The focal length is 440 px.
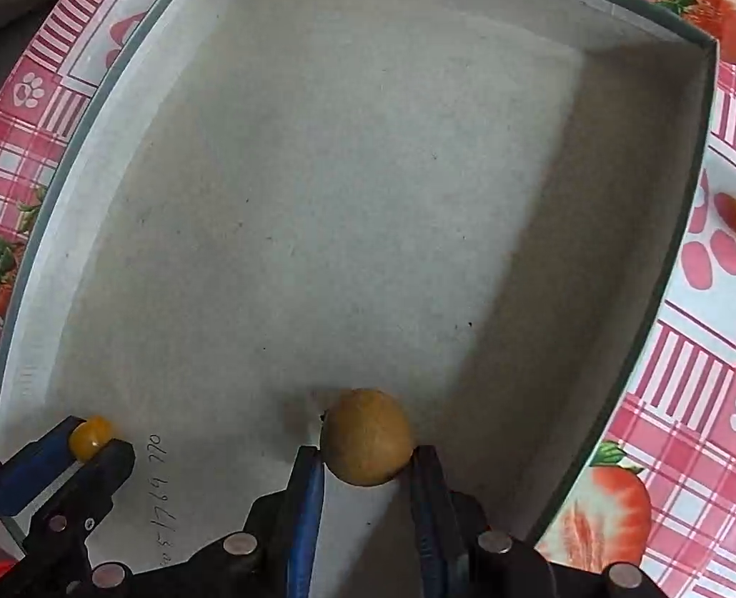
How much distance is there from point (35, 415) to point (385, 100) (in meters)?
0.220

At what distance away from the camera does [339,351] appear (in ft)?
0.442

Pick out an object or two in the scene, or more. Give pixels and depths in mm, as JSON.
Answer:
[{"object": "brown-green round fruit", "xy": [368, 434], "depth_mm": 107}]

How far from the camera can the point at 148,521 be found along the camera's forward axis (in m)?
0.147

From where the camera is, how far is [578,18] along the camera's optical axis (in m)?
0.114

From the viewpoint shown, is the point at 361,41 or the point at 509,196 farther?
the point at 361,41

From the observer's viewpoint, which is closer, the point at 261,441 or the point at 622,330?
the point at 622,330

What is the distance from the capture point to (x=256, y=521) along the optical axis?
8.7 centimetres

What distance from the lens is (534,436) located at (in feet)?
0.379

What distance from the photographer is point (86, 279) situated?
0.175 metres

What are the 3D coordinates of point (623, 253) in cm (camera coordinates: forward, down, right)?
(11.5, -1.5, 7.6)

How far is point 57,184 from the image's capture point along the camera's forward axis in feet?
0.485

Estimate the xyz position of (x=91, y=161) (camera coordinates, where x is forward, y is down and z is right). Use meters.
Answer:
(0.159, -0.064, -0.120)

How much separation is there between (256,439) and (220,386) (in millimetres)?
22

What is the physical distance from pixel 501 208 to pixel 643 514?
106 mm

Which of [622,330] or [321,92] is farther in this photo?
[321,92]

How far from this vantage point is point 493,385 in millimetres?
121

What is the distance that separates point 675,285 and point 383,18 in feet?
0.467
